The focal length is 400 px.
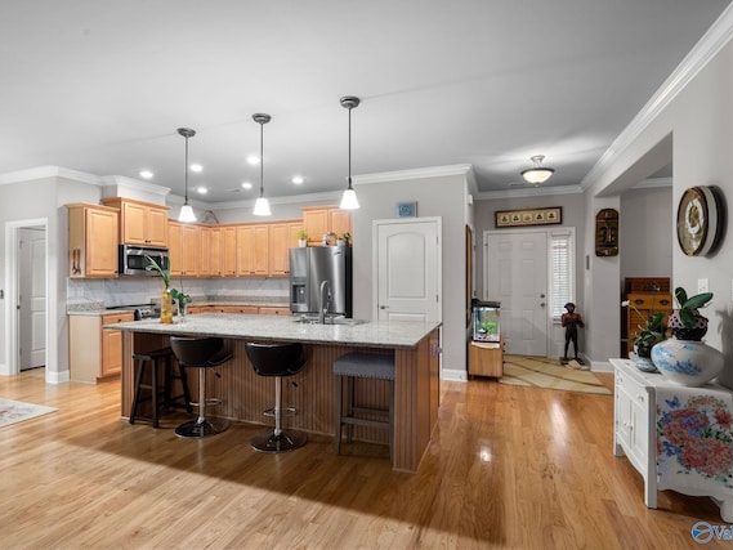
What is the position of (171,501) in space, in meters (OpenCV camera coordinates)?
(-1.14, 1.33, 2.32)

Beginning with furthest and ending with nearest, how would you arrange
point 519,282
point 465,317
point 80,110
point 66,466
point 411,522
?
1. point 519,282
2. point 465,317
3. point 80,110
4. point 66,466
5. point 411,522

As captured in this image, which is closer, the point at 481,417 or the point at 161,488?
the point at 161,488

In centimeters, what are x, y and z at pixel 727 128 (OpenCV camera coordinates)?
(202, -82, 228)

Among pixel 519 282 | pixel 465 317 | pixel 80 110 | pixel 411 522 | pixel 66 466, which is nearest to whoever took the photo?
pixel 411 522

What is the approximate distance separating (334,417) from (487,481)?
125 cm

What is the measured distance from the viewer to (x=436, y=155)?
4573mm

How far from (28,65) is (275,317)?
2701 millimetres

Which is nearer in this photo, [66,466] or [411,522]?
[411,522]

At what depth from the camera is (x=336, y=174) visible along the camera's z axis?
5399 mm

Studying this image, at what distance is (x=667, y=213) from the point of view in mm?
5762

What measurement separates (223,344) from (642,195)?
19.8 ft

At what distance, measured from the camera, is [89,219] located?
4.94 m

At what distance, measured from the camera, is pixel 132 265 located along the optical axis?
17.7 feet

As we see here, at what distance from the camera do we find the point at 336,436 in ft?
9.69

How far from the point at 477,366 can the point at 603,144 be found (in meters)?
2.90

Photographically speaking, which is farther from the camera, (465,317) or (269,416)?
(465,317)

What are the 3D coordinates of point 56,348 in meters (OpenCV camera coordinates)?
(-3.89, 0.92, 4.91)

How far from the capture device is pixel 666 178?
18.6 feet

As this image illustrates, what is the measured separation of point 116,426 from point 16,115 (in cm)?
282

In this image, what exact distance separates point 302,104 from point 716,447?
3483mm

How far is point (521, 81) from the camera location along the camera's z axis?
291 centimetres

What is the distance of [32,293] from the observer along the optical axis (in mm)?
5697
